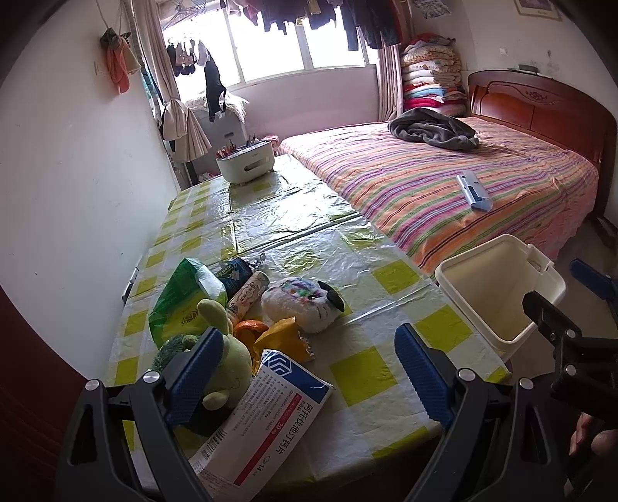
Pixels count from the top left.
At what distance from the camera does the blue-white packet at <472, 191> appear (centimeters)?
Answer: 41.6 cm
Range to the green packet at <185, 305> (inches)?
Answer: 11.8 in
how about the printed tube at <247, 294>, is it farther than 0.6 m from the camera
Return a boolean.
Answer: false
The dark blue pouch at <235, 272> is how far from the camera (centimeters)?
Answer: 35.1 cm
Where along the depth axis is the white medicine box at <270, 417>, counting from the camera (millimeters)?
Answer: 163 mm
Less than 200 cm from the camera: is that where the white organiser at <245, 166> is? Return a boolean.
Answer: true
